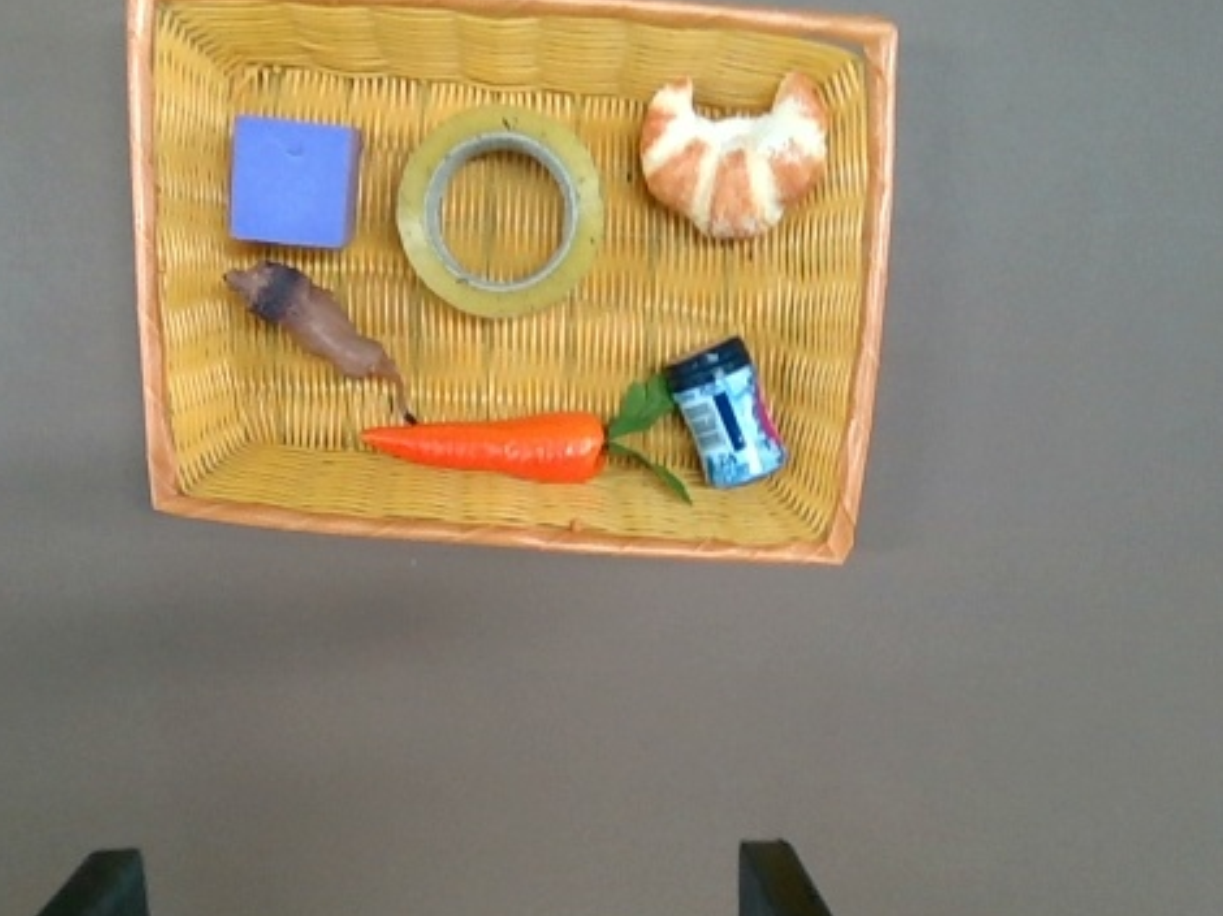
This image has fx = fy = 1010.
> If you resized a life-size image of the purple block at (290,165) to match the actual dimensions of the yellow tray at (256,425), would you be shrinking it?
no
> Hit the yellow tray at (256,425) sideways toward the farthest side edge of the frame. Which way is that, right or left?
right
> To find the tape in the image after spotting the croissant, should I look right or left?
left
> With the photo rotated by two full turns, is the purple block at (290,165) to the left or right of the tape?
left
> At the same range, which of the tape or the yellow tray at (256,425) would return fewer points to a depth camera?
the tape
> If a robot that mixes up left and right were told to grab the one on the left in this view, which of the croissant or the purple block at (290,165) would it grab?
the croissant
